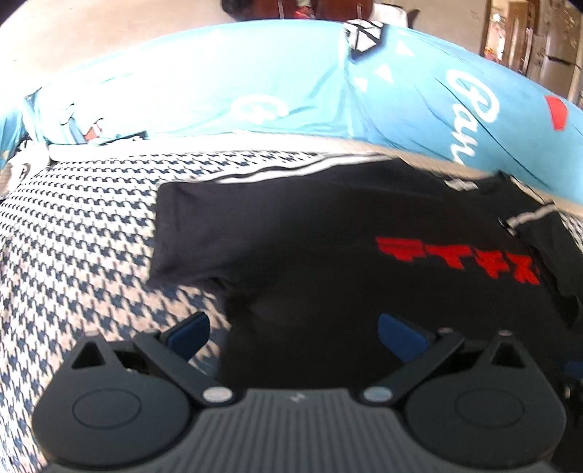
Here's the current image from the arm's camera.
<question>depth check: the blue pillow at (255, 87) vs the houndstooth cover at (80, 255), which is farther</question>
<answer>The blue pillow.</answer>
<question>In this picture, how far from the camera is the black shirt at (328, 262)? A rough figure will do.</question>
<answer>204 mm.</answer>
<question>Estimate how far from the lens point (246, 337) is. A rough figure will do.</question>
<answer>167 mm.</answer>
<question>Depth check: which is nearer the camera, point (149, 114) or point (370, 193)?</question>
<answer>Point (370, 193).</answer>
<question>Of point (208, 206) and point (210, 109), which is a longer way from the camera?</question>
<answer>Point (210, 109).</answer>
